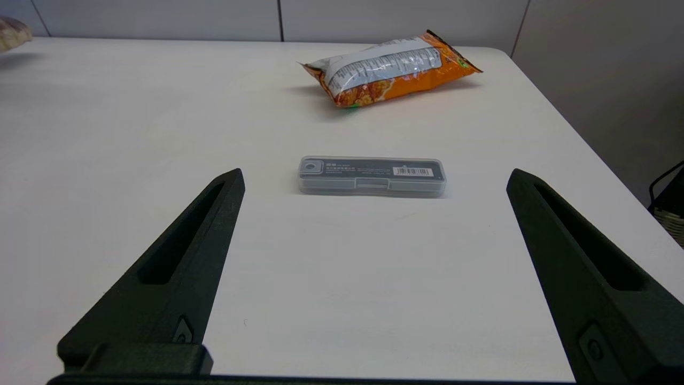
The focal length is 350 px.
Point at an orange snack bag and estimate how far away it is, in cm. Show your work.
Pixel: (390, 66)
Edge pixels: (385, 42), (399, 97)
Size in the image = sqrt((399 - 385)^2 + (97 - 42)^2) = 57 px
Physical size: about 7.7 cm
Depth = focal length * physical size / size in the image = 350 * 7.7 / 57 = 47.3 cm
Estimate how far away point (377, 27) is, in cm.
62.3
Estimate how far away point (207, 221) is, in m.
0.099
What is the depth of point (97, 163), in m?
0.372
